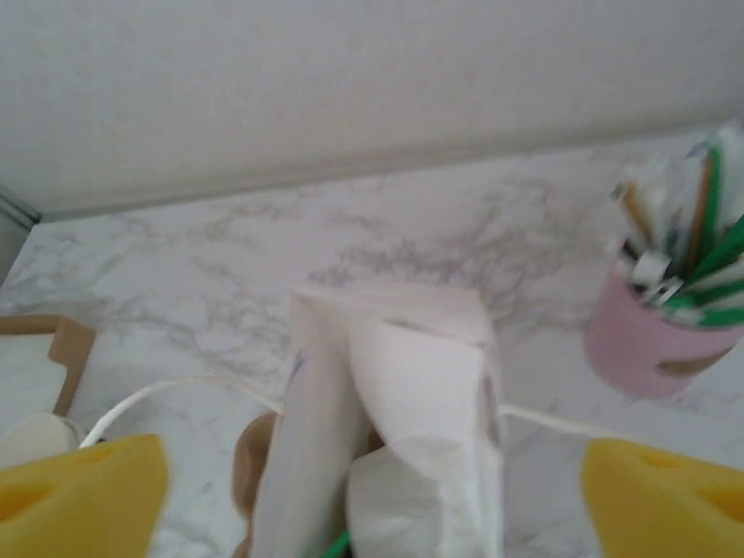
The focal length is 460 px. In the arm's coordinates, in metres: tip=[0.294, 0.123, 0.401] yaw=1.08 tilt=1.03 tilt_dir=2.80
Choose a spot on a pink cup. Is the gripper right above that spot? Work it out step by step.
Pink cup: at (649, 357)
Where the gripper would land: (462, 540)
Gap right in the image ≈ 0.158 m
Gap up in the image ≈ 0.132 m
Image right, in the arm's axes = (cos(yaw), sin(yaw)) = (cos(1.08), sin(1.08)) = (0.471, 0.882)
Image up, in the arm's axes = (-sin(yaw), cos(yaw)) = (-0.882, 0.471)
Move = gap right · image right + gap up · image up = 0.158 · (0.471, 0.882) + 0.132 · (-0.882, 0.471) = (-0.042, 0.202) m
Target = tip + move = (0.294, 0.123) + (-0.042, 0.202) = (0.252, 0.325) m
Distance to move = √((-0.042)² + 0.202²) = 0.206 m
Lined up (within 0.02 m)? 0.206 ≥ 0.02, so no
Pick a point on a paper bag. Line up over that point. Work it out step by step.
Paper bag: at (399, 359)
Where the gripper would land: (462, 540)
Gap right in the image ≈ -0.031 m
Gap up in the image ≈ 0.108 m
Image right, in the arm's axes = (cos(yaw), sin(yaw)) = (cos(1.08), sin(1.08)) = (0.471, 0.882)
Image up, in the arm's axes = (-sin(yaw), cos(yaw)) = (-0.882, 0.471)
Move = gap right · image right + gap up · image up = -0.031 · (0.471, 0.882) + 0.108 · (-0.882, 0.471) = (-0.110, 0.024) m
Target = tip + move = (0.294, 0.123) + (-0.110, 0.024) = (0.184, 0.147) m
Distance to move = √((-0.110)² + 0.024²) = 0.113 m
Lined up to begin with (within 0.02 m)? 0.113 ≥ 0.02, so no
